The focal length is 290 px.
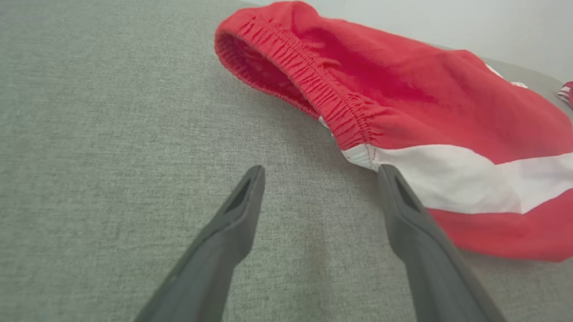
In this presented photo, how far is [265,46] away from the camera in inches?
6.22

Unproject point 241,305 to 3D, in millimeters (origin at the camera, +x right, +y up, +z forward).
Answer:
(-19, -62, 121)

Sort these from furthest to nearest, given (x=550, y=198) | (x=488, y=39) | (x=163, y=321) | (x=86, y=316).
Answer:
(x=488, y=39)
(x=550, y=198)
(x=86, y=316)
(x=163, y=321)

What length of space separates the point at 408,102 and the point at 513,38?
0.694 metres

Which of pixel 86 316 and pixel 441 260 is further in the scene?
pixel 86 316

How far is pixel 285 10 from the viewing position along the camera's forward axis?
0.546 ft

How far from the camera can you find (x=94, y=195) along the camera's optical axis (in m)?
0.138

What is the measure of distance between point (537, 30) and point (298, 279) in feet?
2.835

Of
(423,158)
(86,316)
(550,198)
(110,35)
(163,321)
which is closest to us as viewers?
(163,321)

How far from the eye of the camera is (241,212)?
88mm

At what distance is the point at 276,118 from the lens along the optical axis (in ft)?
0.640

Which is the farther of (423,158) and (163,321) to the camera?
(423,158)

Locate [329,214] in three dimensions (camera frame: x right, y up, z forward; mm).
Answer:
(24, -30, 155)

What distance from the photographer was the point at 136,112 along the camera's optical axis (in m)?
0.173

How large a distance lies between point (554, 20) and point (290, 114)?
82.6 centimetres

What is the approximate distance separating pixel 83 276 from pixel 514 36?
2.903 feet

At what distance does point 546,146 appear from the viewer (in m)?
0.185

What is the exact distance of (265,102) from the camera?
0.203 meters

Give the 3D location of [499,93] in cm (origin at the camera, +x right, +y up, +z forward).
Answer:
(15.2, 4.8, 18.3)

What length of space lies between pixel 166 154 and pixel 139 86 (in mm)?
60

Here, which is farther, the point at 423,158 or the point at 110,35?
the point at 110,35

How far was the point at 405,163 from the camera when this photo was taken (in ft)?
0.472

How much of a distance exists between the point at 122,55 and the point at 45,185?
0.111 meters
